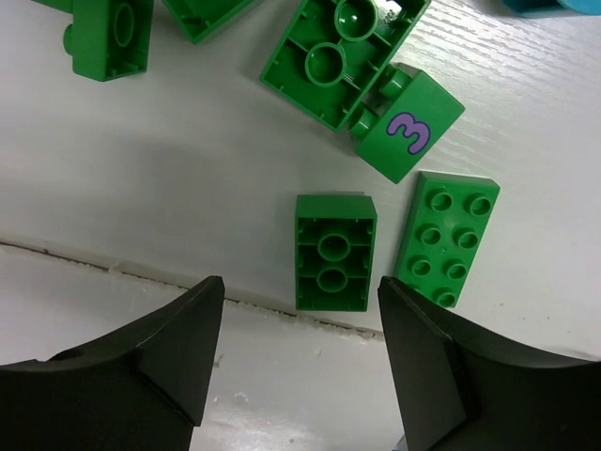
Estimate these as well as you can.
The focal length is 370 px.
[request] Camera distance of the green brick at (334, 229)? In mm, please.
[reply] approximately 145 millimeters
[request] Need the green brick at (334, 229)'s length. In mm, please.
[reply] approximately 50 millimeters
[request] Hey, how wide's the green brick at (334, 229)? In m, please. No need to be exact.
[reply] approximately 0.03 meters
